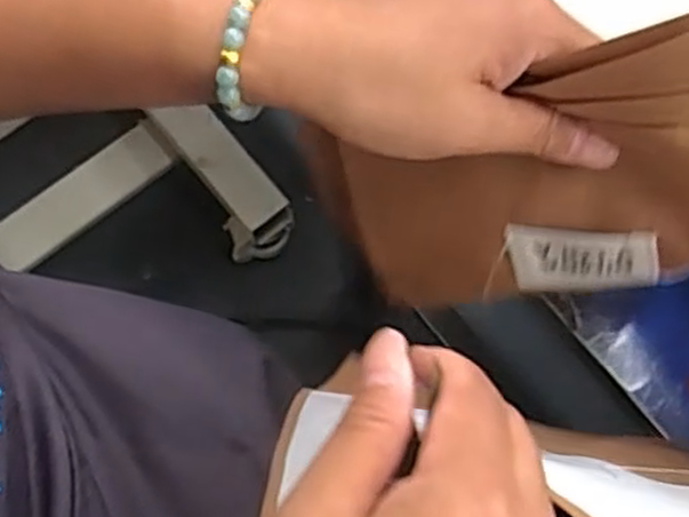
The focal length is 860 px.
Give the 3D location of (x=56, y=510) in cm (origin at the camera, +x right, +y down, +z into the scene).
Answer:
(-10.9, 9.6, 32.7)

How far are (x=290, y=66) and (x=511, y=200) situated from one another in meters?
0.111

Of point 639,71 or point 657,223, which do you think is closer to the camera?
point 639,71

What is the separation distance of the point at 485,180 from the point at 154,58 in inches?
5.32

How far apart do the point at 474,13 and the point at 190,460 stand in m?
0.222

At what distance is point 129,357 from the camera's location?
407 mm

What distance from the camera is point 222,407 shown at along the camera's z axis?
1.319ft

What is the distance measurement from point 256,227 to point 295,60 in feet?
2.485

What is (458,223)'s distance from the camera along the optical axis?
14.32 inches

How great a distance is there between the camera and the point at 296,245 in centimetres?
118.1

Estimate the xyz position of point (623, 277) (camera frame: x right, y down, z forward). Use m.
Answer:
(0.117, 0.008, 0.362)

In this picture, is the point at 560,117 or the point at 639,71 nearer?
the point at 639,71

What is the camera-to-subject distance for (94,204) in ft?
3.721

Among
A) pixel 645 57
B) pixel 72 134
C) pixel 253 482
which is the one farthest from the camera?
pixel 72 134

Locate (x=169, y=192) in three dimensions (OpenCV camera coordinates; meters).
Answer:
(-0.237, -0.089, 1.176)

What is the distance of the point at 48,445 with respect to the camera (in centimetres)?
34.1

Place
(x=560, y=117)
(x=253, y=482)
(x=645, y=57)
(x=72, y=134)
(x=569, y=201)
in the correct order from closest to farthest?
(x=645, y=57) < (x=560, y=117) < (x=569, y=201) < (x=253, y=482) < (x=72, y=134)

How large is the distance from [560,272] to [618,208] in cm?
5.0

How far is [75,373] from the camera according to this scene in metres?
0.382

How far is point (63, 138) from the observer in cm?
115.6

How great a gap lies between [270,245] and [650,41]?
88.3cm

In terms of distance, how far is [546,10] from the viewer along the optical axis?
28.6 cm

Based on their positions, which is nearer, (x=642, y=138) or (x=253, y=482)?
(x=642, y=138)
